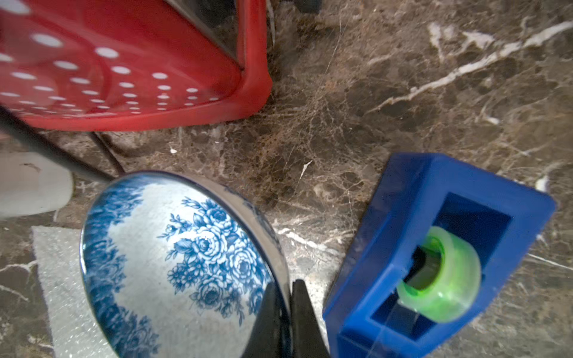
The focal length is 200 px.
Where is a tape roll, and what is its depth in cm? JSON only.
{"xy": [438, 292], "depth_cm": 9.6}
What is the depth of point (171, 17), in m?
0.082
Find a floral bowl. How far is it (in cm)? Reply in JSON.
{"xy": [183, 257], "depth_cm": 13.0}
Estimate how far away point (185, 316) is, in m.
0.128
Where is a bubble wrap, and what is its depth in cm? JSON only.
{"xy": [78, 337], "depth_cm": 25.8}
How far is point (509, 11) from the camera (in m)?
0.140
